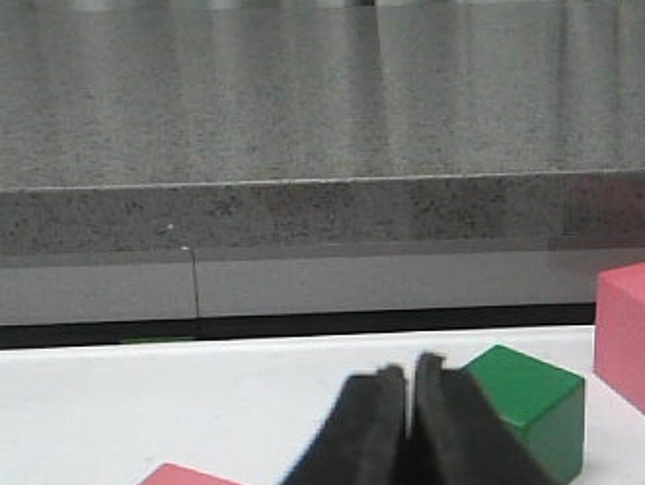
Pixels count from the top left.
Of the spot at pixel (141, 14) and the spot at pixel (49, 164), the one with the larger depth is the spot at pixel (141, 14).
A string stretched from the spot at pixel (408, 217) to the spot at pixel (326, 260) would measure 5.4 centimeters.
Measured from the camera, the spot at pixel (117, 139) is 62.4 centimeters away.
